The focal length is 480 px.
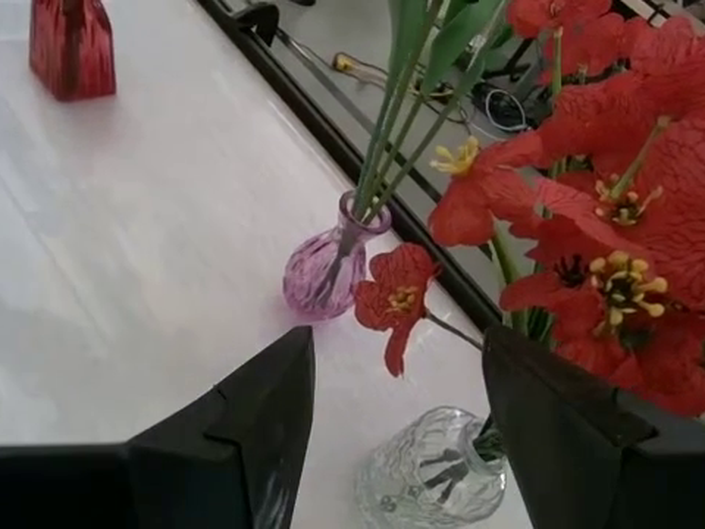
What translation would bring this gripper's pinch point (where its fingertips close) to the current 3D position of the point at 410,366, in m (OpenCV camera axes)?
(0.037, 0.066, 0.286)

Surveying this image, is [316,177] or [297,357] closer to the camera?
[297,357]

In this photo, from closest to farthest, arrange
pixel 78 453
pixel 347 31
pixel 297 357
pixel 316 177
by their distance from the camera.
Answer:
pixel 78 453, pixel 297 357, pixel 316 177, pixel 347 31

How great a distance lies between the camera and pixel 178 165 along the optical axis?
419 mm

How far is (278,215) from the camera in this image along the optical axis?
43.5cm

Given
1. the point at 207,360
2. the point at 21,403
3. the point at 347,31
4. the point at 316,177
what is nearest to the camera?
the point at 21,403

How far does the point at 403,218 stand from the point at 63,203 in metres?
0.30

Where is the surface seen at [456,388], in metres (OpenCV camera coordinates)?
(0.088, 0.105, 0.400)

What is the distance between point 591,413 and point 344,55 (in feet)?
8.49

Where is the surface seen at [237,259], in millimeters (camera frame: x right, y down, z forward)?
(-94, -4, 386)

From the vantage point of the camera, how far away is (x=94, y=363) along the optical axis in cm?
29.3

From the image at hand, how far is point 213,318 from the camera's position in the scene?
346 millimetres

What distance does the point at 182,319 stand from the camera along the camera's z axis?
0.34 m

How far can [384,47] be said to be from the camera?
2684 mm

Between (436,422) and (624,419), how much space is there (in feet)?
0.76

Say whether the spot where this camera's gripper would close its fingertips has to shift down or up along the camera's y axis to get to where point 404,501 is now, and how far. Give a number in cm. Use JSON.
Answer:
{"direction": "down", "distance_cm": 11.8}

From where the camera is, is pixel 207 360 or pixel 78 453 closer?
pixel 78 453

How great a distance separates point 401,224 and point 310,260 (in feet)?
0.56

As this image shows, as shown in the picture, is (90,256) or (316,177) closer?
(90,256)

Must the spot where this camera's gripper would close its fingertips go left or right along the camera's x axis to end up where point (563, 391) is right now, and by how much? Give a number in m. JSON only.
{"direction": "right", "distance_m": 0.021}

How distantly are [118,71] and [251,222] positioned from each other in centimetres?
21.0

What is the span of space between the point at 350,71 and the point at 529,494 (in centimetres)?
251.2

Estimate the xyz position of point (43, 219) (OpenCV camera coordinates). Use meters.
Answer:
(-0.220, -0.032, 0.336)

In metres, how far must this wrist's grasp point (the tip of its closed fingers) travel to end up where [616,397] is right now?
0.05

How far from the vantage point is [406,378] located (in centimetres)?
38.6

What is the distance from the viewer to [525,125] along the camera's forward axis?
2692 millimetres

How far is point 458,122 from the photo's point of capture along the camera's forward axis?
250.8cm
